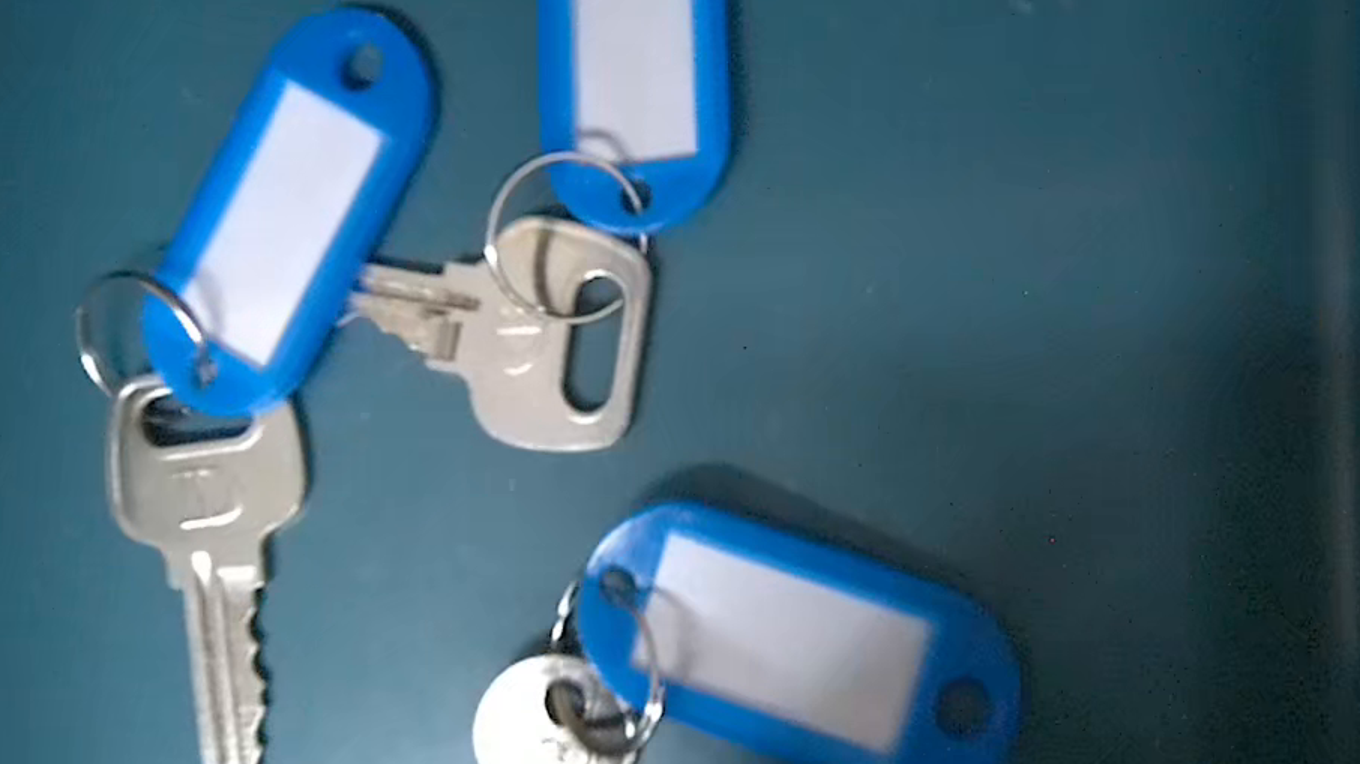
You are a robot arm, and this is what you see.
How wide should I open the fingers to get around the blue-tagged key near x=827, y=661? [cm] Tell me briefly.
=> Somewhere near 2.3 centimetres.
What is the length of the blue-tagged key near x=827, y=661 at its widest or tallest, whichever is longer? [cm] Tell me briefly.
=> Somewhere around 5.1 centimetres.
